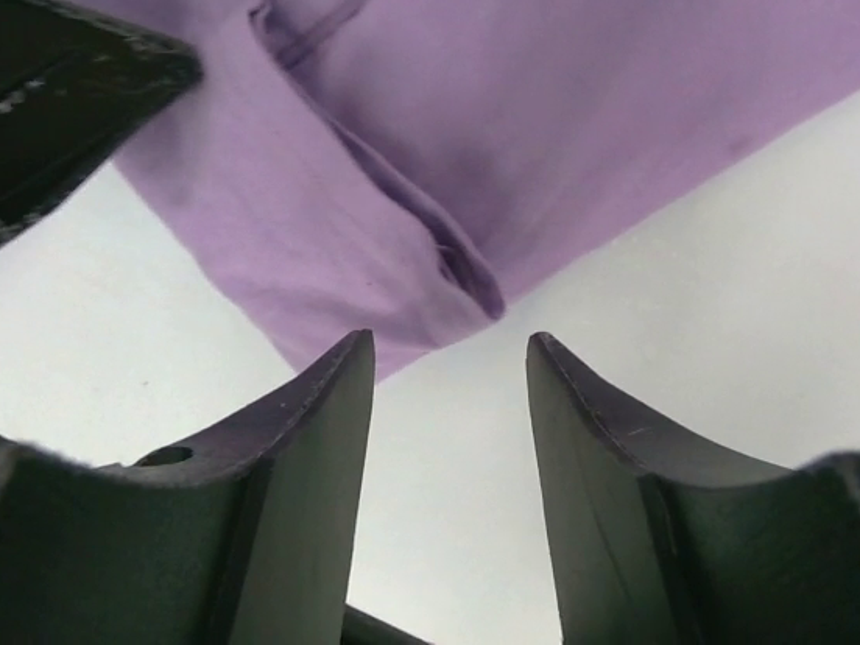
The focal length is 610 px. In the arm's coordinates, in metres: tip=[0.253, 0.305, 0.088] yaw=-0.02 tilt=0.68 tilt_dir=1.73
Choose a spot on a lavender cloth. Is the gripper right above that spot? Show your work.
Lavender cloth: at (455, 91)
Where the gripper would land: (472, 274)
Offset right in the image ≈ -0.005 m
Offset up in the image ≈ 0.061 m
Image right, in the arm's axes = (cos(yaw), sin(yaw)) = (cos(-0.02), sin(-0.02)) = (1.000, -0.020)
Image up, in the arm's axes = (-sin(yaw), cos(yaw)) = (0.020, 1.000)
Move = offset right * image right + offset up * image up = -0.005 * (1.000, -0.020) + 0.061 * (0.020, 1.000) = (-0.004, 0.061) m
New position = tip + move = (0.253, 0.305) + (-0.004, 0.061) = (0.249, 0.366) m
Distance to move = sqrt((-0.004)^2 + 0.061^2) = 0.061 m
Lined up (within 0.02 m)? 0.061 >= 0.02, so no
